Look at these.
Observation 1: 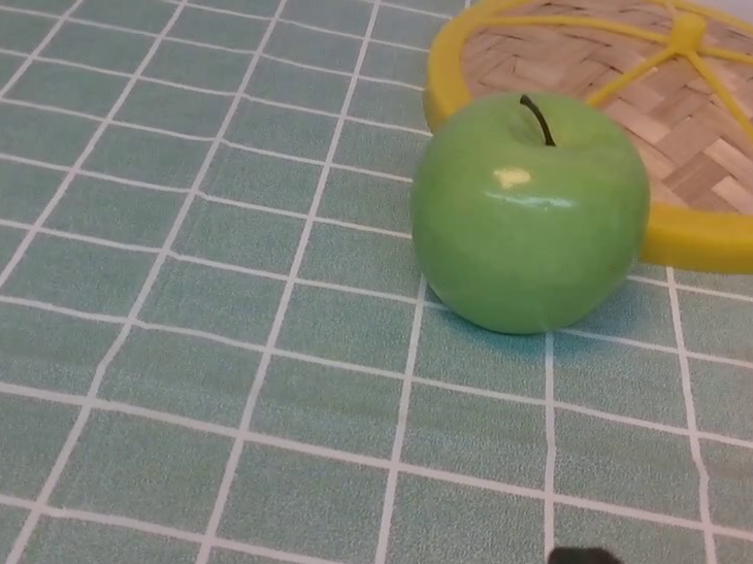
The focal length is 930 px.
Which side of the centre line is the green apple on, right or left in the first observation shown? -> Right.
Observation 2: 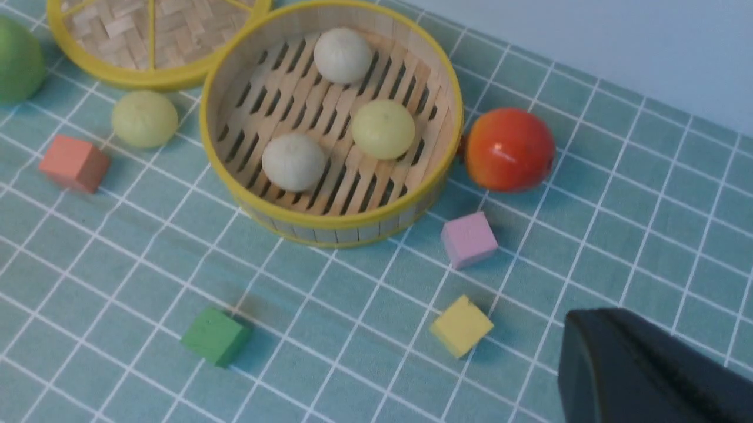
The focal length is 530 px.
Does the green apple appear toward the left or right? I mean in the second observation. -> Left.
